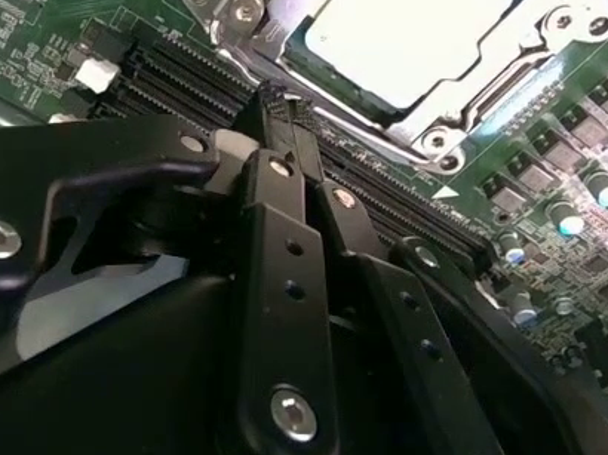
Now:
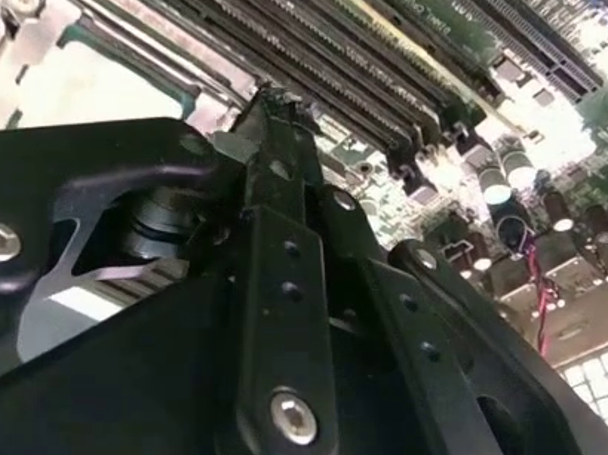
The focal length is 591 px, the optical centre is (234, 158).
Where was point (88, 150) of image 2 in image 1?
on the gripper
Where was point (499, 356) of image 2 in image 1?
on the gripper
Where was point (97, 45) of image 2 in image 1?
out of view
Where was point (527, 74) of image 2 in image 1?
out of view
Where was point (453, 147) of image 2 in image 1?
out of view
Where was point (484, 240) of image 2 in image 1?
out of view
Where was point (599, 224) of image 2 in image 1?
out of view
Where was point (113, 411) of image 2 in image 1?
on the gripper
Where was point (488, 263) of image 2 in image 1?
out of view
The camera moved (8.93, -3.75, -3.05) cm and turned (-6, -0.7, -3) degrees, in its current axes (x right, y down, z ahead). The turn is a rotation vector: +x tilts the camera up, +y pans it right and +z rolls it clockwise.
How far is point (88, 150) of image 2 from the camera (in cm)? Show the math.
Same point in image 1: it moves with the camera, so can't triangulate
Estimated depth ≈ 9.4 cm
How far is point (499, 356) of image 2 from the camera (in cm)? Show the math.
Same point in image 1: it moves with the camera, so can't triangulate
Estimated depth ≈ 9.6 cm
